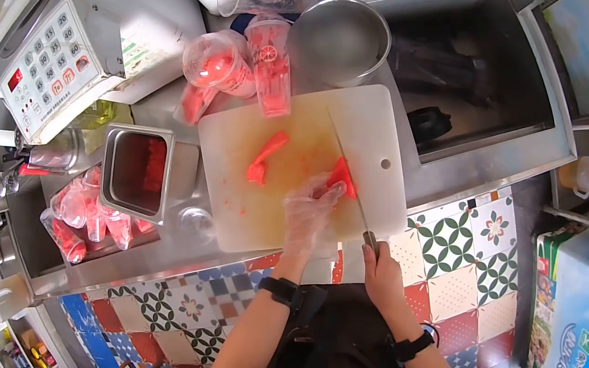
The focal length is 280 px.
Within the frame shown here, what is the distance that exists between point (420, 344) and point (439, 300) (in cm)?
124.5

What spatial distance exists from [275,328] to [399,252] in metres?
1.133

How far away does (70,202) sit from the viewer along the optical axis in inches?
19.26

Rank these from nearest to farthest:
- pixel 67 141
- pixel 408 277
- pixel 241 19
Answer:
pixel 241 19 < pixel 67 141 < pixel 408 277

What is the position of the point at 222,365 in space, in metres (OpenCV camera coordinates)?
(-0.096, 0.238, 0.305)

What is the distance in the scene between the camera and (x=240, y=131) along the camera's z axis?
1.772 ft

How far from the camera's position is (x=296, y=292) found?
1.302 feet

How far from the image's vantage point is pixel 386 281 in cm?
42.0

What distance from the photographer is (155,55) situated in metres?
0.416

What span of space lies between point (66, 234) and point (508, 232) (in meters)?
2.055

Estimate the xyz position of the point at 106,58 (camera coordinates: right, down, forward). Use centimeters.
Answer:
(-21.0, -14.7, 24.2)

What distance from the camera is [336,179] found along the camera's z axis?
1.609 feet

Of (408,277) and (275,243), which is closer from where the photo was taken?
(275,243)

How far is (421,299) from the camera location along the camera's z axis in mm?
1371

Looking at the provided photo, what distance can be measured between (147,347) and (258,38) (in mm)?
2387

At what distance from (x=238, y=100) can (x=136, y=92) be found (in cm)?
23.3

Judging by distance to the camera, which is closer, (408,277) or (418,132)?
(418,132)

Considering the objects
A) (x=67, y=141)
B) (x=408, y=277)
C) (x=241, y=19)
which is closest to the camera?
(x=241, y=19)

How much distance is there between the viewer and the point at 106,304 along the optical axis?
6.060 ft

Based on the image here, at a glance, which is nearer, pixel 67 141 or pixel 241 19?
pixel 241 19

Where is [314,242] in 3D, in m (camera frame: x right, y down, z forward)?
(0.032, 0.092, 0.436)

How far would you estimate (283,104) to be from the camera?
18.95 inches

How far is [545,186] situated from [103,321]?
356.9 cm
